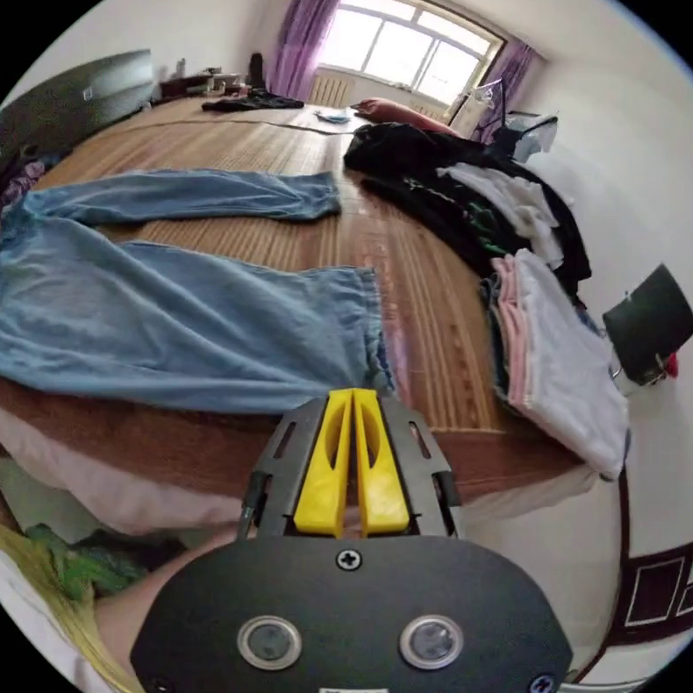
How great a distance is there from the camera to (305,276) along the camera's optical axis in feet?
1.05

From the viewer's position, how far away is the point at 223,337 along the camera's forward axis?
25.6 cm

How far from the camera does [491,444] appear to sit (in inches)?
9.47

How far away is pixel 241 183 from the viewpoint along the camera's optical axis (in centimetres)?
40.2

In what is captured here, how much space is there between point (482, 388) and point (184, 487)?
1.125 feet

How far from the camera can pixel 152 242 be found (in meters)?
0.31

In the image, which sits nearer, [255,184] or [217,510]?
[217,510]

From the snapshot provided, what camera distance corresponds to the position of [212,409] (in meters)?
0.21

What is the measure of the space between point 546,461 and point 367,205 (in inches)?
21.59

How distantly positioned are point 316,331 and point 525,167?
735mm

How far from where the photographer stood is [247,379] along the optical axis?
0.24 m

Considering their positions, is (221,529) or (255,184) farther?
(255,184)

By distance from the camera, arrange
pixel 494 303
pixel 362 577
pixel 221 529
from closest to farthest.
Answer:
1. pixel 362 577
2. pixel 221 529
3. pixel 494 303

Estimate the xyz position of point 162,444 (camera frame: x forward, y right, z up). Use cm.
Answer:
(18.5, -17.5, -8.9)

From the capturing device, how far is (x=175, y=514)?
16.2cm

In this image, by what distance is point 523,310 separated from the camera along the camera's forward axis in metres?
0.31

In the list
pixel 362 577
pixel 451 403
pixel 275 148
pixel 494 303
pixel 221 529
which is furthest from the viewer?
pixel 275 148

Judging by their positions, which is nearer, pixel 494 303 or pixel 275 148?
pixel 494 303

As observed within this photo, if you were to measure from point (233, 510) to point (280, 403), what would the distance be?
112mm

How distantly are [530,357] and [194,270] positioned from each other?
0.46 m

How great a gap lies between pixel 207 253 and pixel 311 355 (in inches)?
8.94

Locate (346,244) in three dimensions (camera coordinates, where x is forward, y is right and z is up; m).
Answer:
(0.369, 0.000, 0.159)

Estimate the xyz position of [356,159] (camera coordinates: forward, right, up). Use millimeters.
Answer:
(547, 23, 492)
